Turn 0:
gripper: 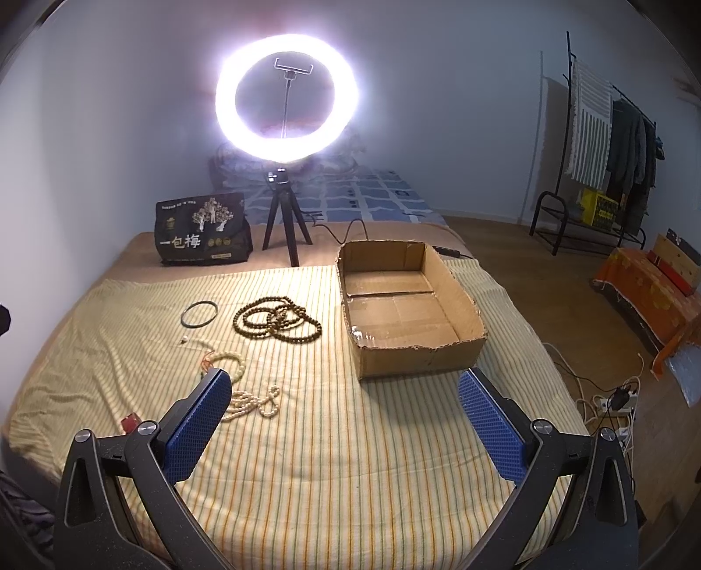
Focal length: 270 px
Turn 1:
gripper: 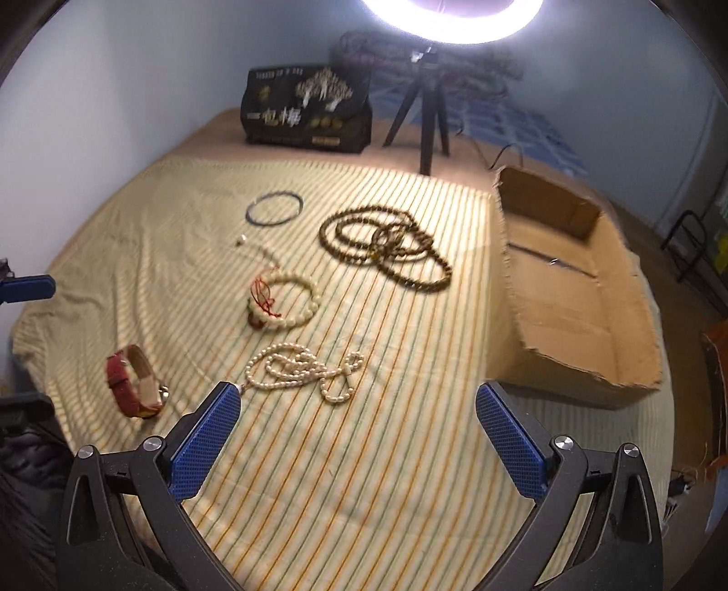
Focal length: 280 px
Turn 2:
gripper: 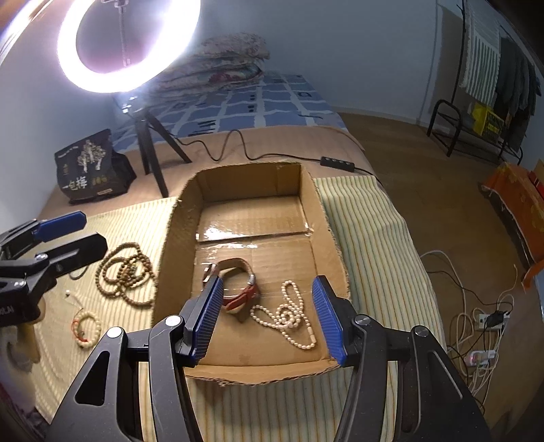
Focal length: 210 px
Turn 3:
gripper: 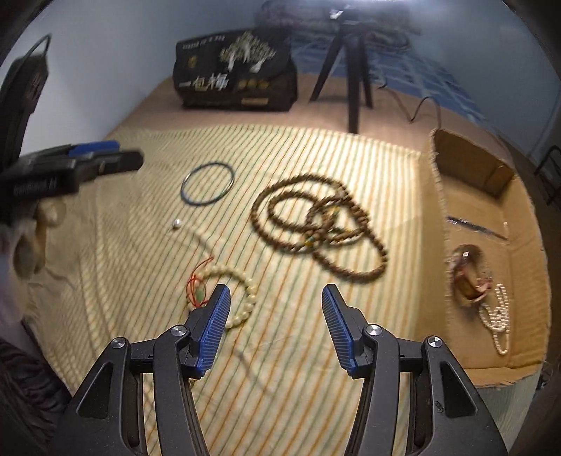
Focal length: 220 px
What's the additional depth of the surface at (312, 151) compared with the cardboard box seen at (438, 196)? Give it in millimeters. 118 millimeters.
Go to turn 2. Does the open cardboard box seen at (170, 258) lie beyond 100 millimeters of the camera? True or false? True.
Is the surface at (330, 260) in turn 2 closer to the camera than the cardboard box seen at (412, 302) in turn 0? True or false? True.
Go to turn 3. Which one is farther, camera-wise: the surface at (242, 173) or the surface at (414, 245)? The surface at (242, 173).
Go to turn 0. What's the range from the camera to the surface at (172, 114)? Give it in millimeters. 732 millimeters.
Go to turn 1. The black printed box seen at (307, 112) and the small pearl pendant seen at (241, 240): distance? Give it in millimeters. 269 millimeters.
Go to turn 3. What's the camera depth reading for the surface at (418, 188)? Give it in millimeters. 217 millimeters.
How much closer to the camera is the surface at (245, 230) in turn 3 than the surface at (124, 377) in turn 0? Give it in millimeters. 79 millimeters.
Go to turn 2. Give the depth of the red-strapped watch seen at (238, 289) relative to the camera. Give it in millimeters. 236 millimeters.
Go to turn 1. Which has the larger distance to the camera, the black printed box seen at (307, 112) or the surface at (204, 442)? The black printed box seen at (307, 112).
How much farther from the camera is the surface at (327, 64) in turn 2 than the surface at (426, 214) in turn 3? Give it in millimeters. 974 millimeters.
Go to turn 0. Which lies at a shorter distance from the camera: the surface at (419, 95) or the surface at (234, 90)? The surface at (234, 90).
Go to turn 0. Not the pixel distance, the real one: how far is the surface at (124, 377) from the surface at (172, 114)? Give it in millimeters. 1008 millimeters.
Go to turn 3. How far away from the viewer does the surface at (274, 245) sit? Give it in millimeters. 199 millimeters.
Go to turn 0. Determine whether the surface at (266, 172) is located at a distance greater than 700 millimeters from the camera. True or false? True.
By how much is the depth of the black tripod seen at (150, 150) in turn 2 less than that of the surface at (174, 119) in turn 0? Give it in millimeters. 430 millimeters.
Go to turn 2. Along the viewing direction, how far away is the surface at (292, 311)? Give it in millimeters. 210 millimeters.
